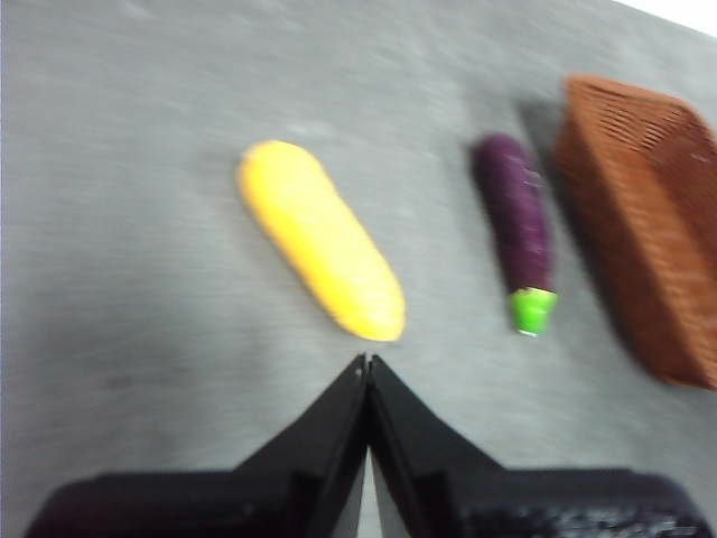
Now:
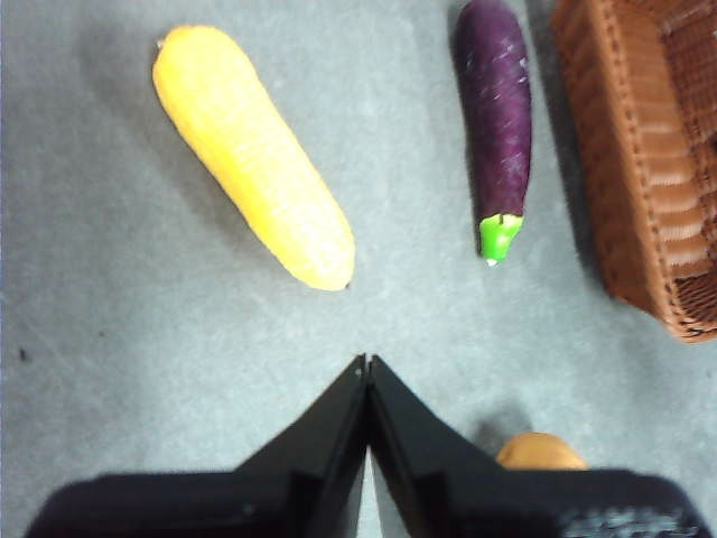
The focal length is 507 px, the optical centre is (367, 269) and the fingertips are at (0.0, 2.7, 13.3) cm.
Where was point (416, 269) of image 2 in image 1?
[457, 338]
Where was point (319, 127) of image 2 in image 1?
[369, 223]
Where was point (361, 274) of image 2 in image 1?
[408, 338]
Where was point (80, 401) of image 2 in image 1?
[151, 428]
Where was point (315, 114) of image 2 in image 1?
[366, 215]
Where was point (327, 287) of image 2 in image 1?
[379, 336]
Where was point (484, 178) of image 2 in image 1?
[509, 261]
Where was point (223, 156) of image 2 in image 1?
[291, 232]
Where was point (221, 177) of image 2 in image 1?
[288, 251]
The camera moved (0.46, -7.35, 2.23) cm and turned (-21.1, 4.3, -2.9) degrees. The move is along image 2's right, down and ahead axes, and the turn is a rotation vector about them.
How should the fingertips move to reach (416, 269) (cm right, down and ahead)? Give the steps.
Same point in image 1: (457, 338)
Lens distortion: small
Without the rotation = (457, 338) rotated by (21.1, -4.3, 2.9) degrees = (420, 153)
Disparity in y = 153 − 269 = -116 px
Pixels from centre = 153 − 269 = -116 px
Depth = (focal length × move down − pixels from centre × move ahead) ÷ disparity = (507 × (-7.35) − (-116) × 2.23) ÷ (-116) = (-3726.45 − (-258.68)) ÷ (-116) = -3467.77 ÷ (-116) = 29.9 cm
Right of the camera = (x − centre x) × depth ÷ focal length = (416 − 367) × 29.9 ÷ 507 = 2.9 cm
Down from the camera = (y − centre y) × depth ÷ focal length = (269 − 269) × 29.9 ÷ 507 = 0.0 cm
From the fingertips = (right, down, depth) − fingertips = (2.9, 0.0, 29.9) − (0.0, 2.7, 13.3) = (2.9, -2.7, 16.6) cm
Between the fingers? no
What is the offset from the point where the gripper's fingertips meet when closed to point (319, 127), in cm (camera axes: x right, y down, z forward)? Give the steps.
Same point in image 1: (369, 223)
Lens distortion: small
Without the rotation = (369, 223) rotated by (21.1, -4.3, 2.9) degrees = (336, 17)
Disparity in y = 17 − 127 = -110 px
Pixels from centre = 17 − 269 = -252 px
Depth = (focal length × move down − pixels from centre × move ahead) ÷ disparity = (507 × (-7.35) − (-252) × 2.23) ÷ (-110) = (-3726.45 − (-561.96)) ÷ (-110) = -3164.49 ÷ (-110) = 28.8 cm
Right of the camera = (x − centre x) × depth ÷ focal length = (319 − 367) × 28.8 ÷ 507 = -2.7 cm
Down from the camera = (y − centre y) × depth ÷ focal length = (127 − 269) × 28.8 ÷ 507 = -8.1 cm
From the fingertips = (right, down, depth) − fingertips = (-2.7, -8.1, 28.8) − (0.0, 2.7, 13.3) = (-2.7, -10.8, 15.5) cm
Between the fingers? no
